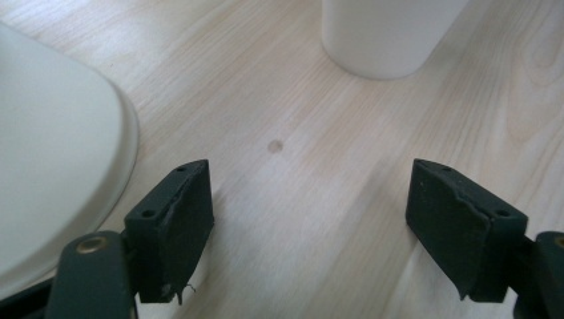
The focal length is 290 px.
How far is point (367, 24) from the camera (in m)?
0.120
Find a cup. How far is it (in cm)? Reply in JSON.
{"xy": [387, 32], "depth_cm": 11.9}
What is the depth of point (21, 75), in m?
0.126
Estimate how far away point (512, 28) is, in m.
0.156
